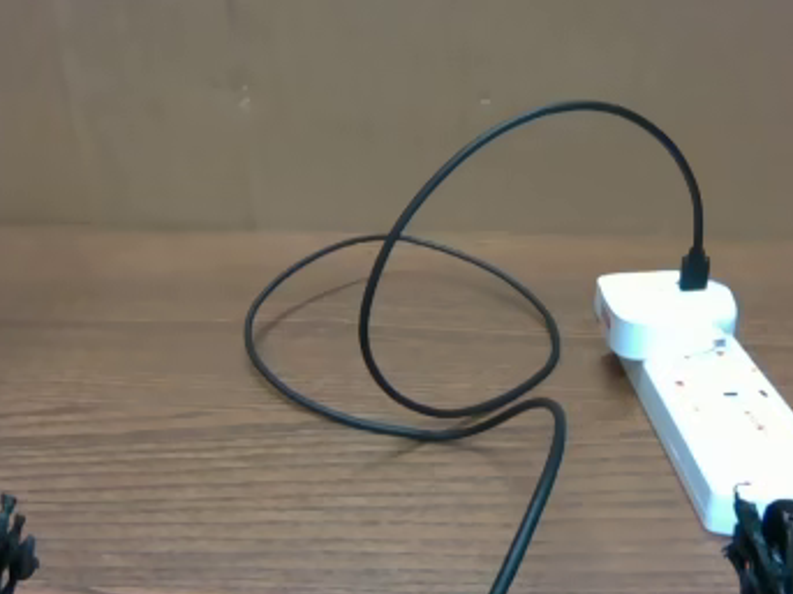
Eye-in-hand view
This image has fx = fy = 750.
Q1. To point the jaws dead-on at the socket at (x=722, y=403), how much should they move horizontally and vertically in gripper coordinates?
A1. right: 16.2 centimeters, then down: 14.6 centimeters

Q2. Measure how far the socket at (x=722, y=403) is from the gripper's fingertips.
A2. ~32.1 centimeters

